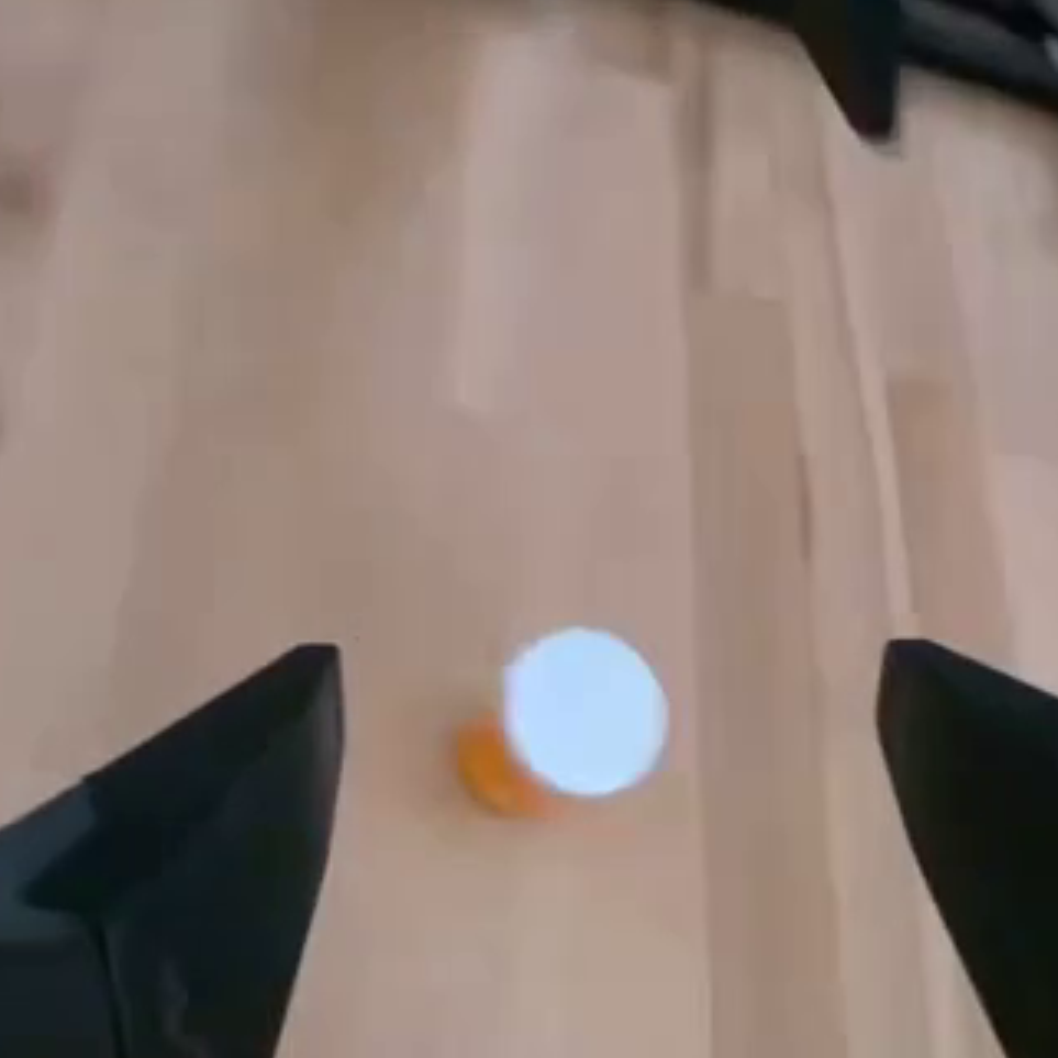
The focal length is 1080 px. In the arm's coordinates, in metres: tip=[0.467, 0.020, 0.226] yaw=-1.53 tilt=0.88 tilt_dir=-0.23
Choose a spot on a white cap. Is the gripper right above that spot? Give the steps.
White cap: at (585, 713)
Spot straight below the gripper: (320, 936)
Offset right in the picture ≈ 0.056 m
Offset up in the picture ≈ 0.051 m
Picture right, in the arm's axes = (cos(yaw), sin(yaw)) = (cos(-1.53), sin(-1.53)) = (0.041, -0.999)
Picture up, in the arm's axes = (-sin(yaw), cos(yaw)) = (0.999, 0.041)
Move = offset right · picture right + offset up · picture up = 0.056 · (0.041, -0.999) + 0.051 · (0.999, 0.041) = (0.053, -0.054) m
New position = tip + move = (0.467, 0.020) + (0.053, -0.054) = (0.520, -0.034) m
Distance to move = √(0.053² + (-0.054)²) = 0.076 m
Lined up (within 0.02 m)? 0.076 ≥ 0.02, so no
